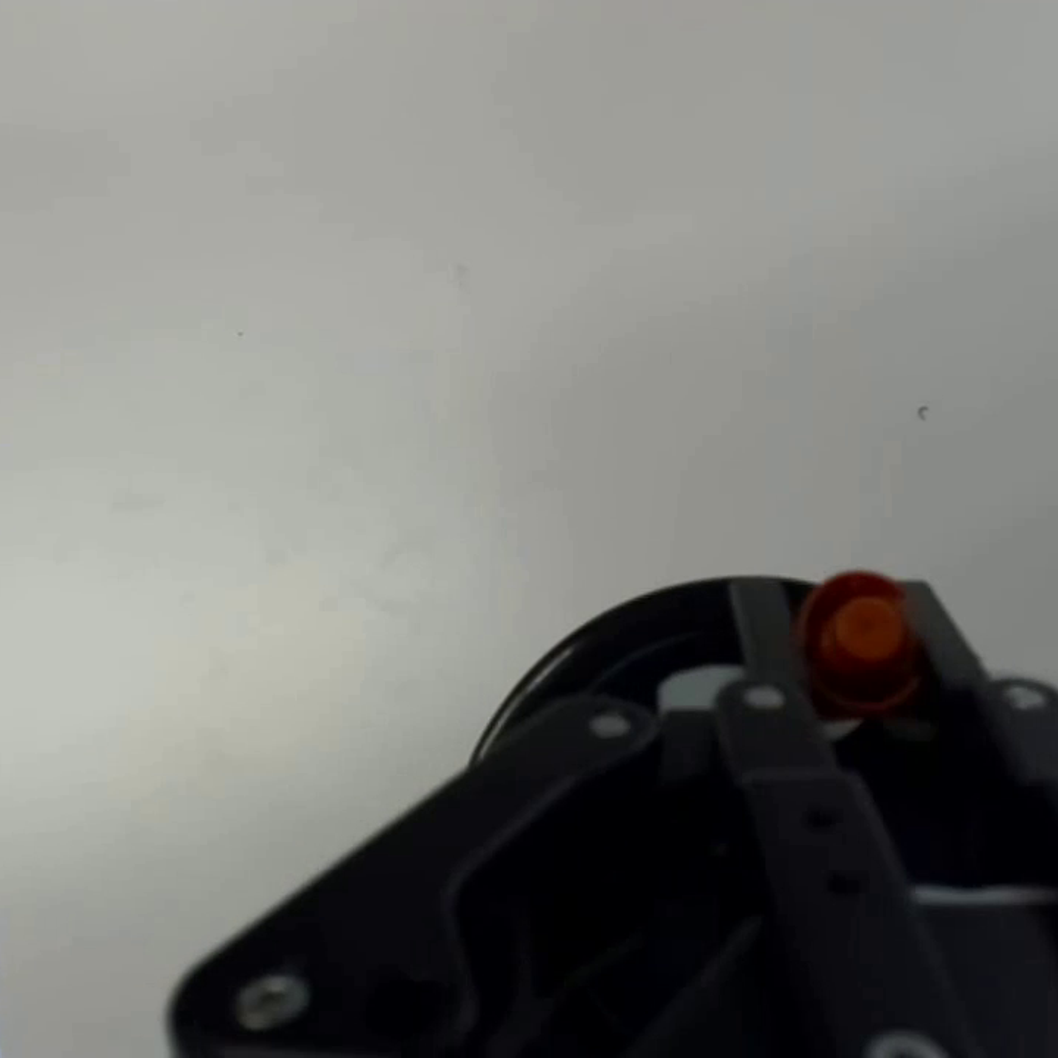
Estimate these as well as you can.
Measured across, the marker comes to 1.5 centimetres.
